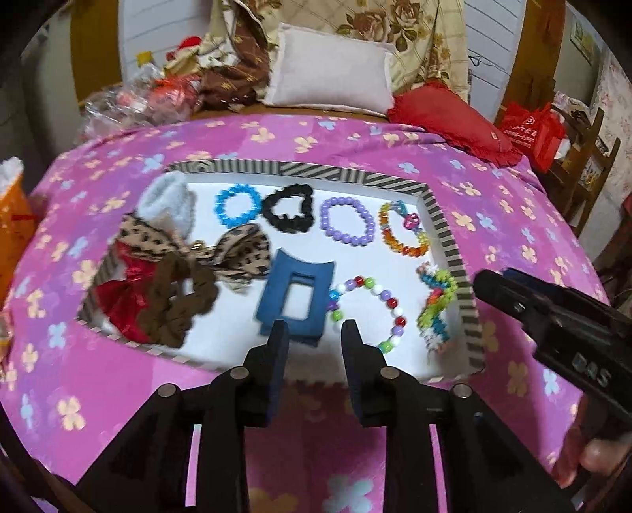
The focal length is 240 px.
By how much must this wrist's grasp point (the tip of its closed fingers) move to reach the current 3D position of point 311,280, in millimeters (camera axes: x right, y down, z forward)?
(-4, -23, 59)

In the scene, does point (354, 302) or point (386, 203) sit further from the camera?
point (386, 203)

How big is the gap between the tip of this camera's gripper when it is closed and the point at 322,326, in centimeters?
3.3

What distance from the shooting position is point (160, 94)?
0.48m

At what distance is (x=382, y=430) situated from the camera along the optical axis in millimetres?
141

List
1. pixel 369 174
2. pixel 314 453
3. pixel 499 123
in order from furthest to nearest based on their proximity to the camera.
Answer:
1. pixel 499 123
2. pixel 369 174
3. pixel 314 453

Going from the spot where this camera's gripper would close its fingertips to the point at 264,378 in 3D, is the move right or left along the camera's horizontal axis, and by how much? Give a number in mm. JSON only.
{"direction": "left", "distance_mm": 18}

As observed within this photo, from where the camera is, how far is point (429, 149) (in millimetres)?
436

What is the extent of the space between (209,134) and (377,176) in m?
0.34

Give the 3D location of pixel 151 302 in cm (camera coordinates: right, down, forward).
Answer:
(-12.4, 2.8, 15.2)

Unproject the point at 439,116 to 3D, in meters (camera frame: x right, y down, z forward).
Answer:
(0.334, -0.405, 0.509)

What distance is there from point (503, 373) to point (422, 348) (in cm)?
10.1

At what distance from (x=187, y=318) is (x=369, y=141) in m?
0.37

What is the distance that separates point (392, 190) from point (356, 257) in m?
0.11

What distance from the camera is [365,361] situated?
8.8 cm

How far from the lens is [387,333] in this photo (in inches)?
7.48

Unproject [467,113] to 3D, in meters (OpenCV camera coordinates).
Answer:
(0.436, -0.436, 0.496)

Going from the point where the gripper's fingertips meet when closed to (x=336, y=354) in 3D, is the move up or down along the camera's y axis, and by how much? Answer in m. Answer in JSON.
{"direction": "down", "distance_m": 0.033}

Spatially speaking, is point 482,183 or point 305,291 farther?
point 482,183

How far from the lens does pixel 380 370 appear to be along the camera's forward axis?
80mm

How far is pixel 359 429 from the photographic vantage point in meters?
0.14

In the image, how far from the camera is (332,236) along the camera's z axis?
246 mm

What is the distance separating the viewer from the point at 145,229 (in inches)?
6.42

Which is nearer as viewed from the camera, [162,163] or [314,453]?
[314,453]

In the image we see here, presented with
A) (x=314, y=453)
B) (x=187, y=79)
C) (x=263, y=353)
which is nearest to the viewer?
(x=263, y=353)

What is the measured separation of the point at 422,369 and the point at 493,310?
4.69 inches

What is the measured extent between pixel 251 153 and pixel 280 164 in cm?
11.8
